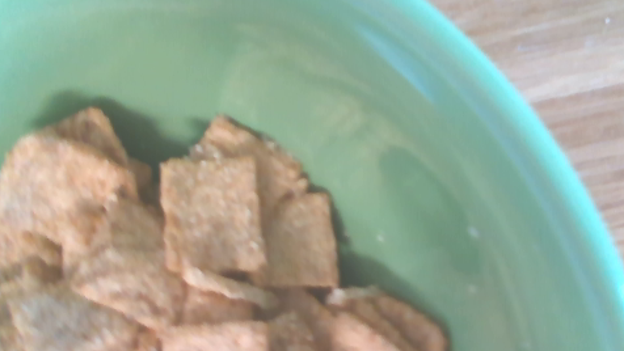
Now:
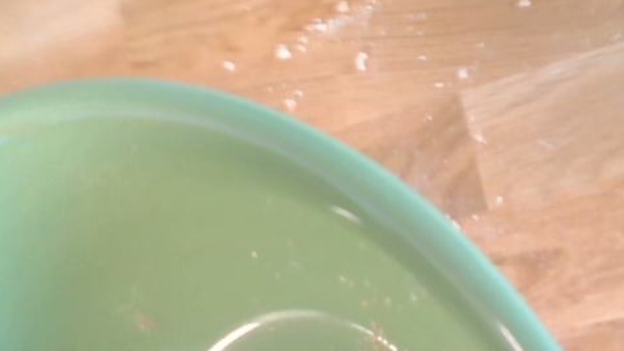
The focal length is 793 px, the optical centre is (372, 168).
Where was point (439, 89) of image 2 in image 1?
out of view
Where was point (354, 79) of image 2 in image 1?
out of view
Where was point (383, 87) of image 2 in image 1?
out of view
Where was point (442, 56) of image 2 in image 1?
out of view
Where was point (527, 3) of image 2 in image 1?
out of view
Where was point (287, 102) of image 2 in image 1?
out of view
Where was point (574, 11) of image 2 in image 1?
out of view
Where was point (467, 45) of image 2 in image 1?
out of view
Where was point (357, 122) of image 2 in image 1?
out of view
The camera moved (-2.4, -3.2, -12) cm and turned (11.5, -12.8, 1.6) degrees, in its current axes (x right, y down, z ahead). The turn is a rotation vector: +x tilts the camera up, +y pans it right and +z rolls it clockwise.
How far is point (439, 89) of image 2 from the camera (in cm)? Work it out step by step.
In image 1: out of view, so can't triangulate
Depth: about 31.9 cm
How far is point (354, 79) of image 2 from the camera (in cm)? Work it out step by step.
In image 1: out of view, so can't triangulate
Depth: about 33.1 cm
